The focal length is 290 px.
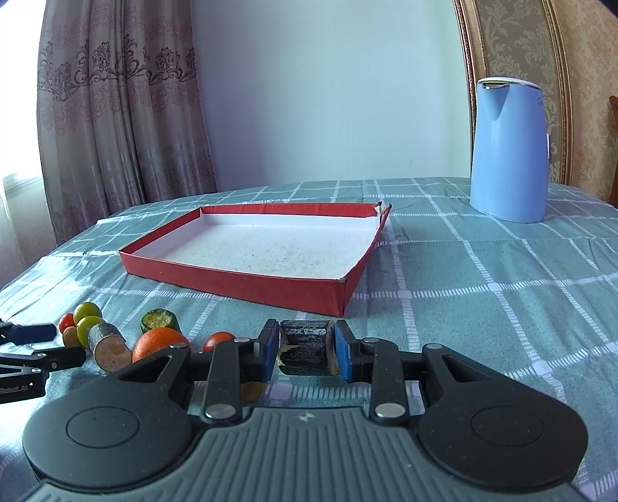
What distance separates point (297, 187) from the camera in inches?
26.14

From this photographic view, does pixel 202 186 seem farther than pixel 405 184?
Yes

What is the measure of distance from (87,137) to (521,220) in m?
1.292

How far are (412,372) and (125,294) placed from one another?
0.338m

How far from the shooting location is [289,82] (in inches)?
42.47

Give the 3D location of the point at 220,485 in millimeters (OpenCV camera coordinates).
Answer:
(-14, 38, 35)

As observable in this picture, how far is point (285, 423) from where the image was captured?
0.053 m

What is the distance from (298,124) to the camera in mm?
1156

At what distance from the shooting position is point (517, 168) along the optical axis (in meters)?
0.341

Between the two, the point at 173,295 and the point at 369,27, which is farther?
the point at 369,27

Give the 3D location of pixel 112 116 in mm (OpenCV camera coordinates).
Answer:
(-737, -538, 819)

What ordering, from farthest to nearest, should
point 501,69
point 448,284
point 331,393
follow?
point 501,69 → point 448,284 → point 331,393

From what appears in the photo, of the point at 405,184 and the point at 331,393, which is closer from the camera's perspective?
the point at 331,393

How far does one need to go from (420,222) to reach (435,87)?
805 mm

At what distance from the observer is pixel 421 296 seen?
0.242 metres

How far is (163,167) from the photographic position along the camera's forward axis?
3.915 feet

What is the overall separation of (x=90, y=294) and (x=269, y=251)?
0.257 metres

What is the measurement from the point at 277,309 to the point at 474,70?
979 mm

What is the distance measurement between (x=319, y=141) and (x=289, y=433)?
122.7 centimetres

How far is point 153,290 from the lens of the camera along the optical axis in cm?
30.7

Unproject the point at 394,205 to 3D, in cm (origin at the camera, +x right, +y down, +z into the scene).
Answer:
(15.0, -8.7, 46.8)

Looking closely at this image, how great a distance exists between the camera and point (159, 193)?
1.112 m

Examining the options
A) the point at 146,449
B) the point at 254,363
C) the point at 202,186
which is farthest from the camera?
the point at 202,186
